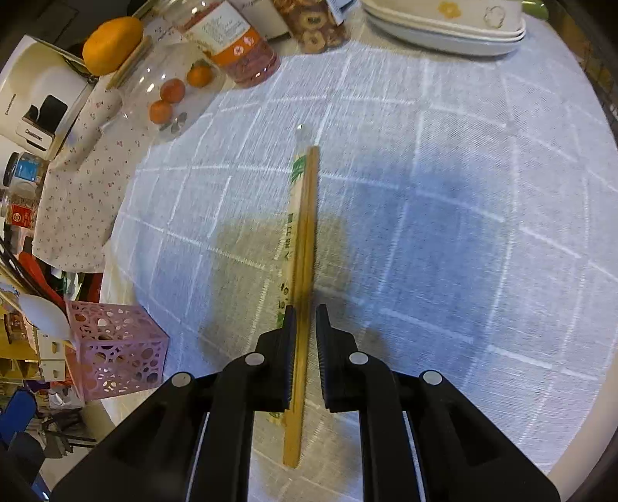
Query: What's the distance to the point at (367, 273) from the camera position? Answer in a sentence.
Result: The point at (367, 273) has a depth from the camera of 13.2 cm.
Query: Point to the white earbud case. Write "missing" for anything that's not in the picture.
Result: missing
